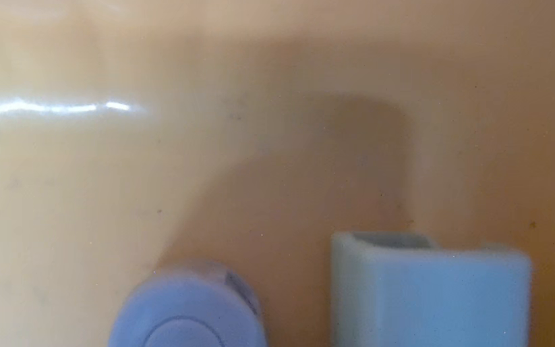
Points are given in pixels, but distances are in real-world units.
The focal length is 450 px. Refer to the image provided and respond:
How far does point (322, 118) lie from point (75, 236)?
0.064 metres

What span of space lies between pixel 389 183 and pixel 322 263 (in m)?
0.024

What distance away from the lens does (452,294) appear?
80mm

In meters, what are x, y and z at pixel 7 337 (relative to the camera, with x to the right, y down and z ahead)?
(-0.064, 0.037, 0.096)

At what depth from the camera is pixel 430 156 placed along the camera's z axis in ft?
0.388

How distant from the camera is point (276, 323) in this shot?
0.111 m

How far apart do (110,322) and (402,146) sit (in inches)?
3.14

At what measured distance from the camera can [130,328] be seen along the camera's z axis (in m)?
0.067

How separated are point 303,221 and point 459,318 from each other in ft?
0.136

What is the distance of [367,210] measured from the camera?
0.380 feet

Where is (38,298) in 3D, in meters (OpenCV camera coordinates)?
(-0.057, 0.028, 0.097)

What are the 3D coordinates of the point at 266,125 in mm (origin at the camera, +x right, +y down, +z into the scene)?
(-3, -10, 110)

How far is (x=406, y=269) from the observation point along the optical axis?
79 millimetres

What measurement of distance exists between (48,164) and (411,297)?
7.9cm

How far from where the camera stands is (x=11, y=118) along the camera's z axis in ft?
0.312

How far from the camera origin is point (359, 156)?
11.5 cm

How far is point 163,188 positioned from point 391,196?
0.054 meters

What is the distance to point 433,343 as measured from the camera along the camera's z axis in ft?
0.260
